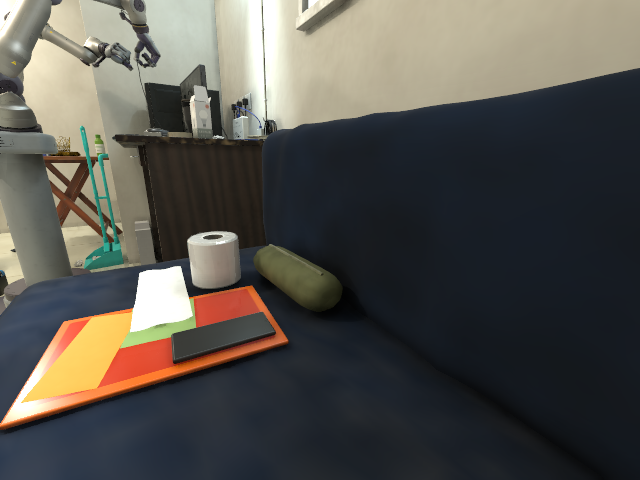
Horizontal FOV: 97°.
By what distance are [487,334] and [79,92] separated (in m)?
3.842

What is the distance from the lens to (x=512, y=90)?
0.517 m

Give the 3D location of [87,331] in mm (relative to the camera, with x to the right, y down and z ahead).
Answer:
(-379, 149, 461)

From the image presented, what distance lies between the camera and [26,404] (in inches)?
12.83

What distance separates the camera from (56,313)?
20.86 inches

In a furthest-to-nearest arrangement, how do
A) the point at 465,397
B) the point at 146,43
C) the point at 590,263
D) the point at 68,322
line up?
the point at 146,43 → the point at 68,322 → the point at 465,397 → the point at 590,263

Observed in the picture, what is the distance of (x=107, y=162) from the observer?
9.856ft

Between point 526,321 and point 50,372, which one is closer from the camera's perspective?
point 526,321

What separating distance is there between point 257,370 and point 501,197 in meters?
0.376

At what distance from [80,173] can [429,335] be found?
8.511ft

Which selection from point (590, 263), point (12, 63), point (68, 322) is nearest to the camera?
point (590, 263)

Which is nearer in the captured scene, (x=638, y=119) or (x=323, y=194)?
(x=638, y=119)

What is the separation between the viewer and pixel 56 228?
133.0cm

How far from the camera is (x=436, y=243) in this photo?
38.8 centimetres

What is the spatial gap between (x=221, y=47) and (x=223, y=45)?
51 mm

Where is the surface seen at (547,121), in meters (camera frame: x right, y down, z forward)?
(0.217, -0.113, 0.269)

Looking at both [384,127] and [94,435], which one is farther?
[384,127]

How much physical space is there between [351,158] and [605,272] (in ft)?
1.209

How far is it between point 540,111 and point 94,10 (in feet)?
7.531

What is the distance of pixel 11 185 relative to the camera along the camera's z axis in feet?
3.887

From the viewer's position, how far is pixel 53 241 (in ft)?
4.321

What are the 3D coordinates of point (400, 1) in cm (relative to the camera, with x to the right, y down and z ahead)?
(19.6, -58.1, 68.8)

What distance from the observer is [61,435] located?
0.979ft
